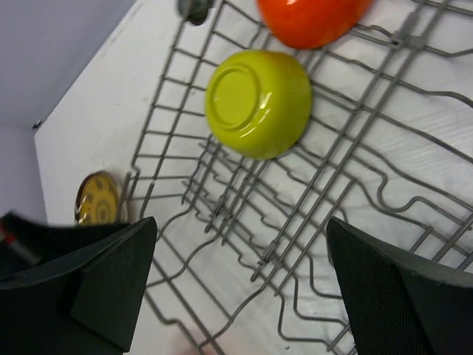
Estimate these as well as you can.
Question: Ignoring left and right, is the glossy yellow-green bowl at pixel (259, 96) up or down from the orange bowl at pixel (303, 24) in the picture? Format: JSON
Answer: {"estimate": "down"}

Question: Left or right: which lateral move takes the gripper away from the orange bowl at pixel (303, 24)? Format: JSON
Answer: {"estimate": "left"}

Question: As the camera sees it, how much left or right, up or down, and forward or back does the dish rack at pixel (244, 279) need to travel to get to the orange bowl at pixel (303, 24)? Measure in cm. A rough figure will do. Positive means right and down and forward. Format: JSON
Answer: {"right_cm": 5, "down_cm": -25, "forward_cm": -10}

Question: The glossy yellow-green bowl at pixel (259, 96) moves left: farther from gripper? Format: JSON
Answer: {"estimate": false}

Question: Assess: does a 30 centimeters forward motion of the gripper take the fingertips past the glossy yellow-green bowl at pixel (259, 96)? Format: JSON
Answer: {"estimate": true}

